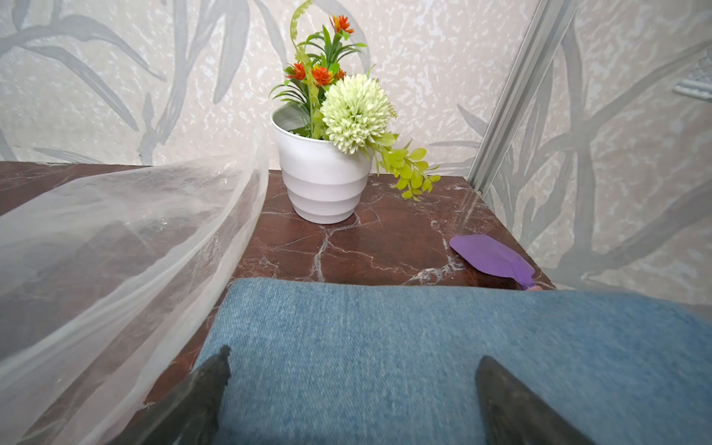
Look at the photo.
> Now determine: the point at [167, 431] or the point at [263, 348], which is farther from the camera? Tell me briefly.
The point at [263, 348] is further away.
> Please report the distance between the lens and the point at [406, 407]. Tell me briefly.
I'd say 8.7 centimeters.
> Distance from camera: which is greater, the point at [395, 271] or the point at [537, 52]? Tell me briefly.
The point at [537, 52] is further away.
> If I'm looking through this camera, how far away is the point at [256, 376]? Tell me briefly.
It's 9.3 centimeters away.
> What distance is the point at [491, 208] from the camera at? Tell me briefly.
Depth: 47.8 centimeters.
